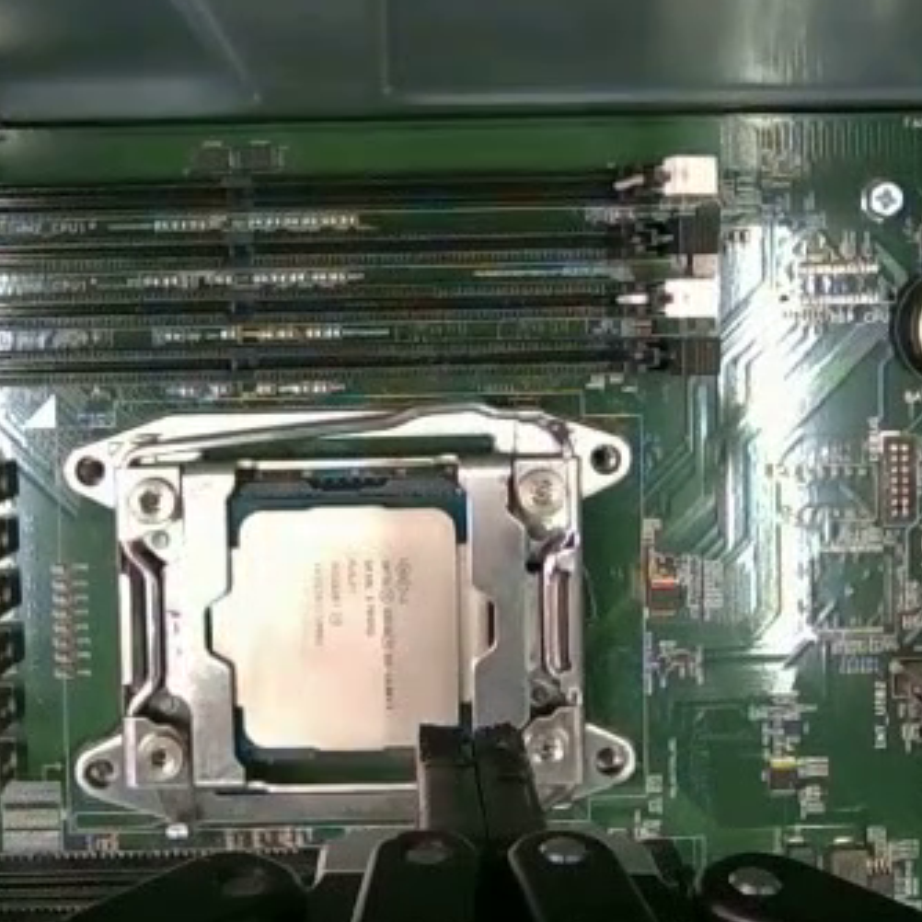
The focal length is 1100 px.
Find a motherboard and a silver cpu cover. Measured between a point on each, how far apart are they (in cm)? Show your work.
Motherboard: at (31, 520), depth: about 20.0 cm
Silver cpu cover: at (349, 581), depth: about 19.3 cm
Gap in the image plane: about 6.0 cm
Depth gap = 20.0 - 19.3 = 0.7 cm
Total distance = sqrt(gap in the image plane^2 + depth gap^2) = sqrt(6.0^2 + 0.7^2) = 6.0 cm
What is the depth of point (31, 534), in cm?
20.0
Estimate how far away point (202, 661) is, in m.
0.194
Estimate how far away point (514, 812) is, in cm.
12.7
